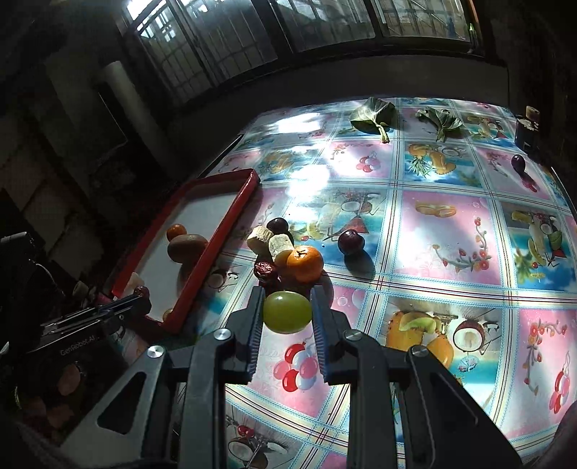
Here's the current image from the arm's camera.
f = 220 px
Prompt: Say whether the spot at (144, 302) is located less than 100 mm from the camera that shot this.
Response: nope

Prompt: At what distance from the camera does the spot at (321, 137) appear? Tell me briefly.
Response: Maybe 433 mm.

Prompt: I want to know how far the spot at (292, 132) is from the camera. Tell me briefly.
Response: 502 mm, roughly.

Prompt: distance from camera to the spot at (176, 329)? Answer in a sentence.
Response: The spot at (176, 329) sits about 225 mm away.

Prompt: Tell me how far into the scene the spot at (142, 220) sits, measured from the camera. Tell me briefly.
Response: Roughly 1403 mm.

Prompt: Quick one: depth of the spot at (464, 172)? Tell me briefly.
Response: 233 mm.

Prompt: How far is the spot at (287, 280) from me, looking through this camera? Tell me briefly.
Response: Roughly 233 mm from the viewpoint.

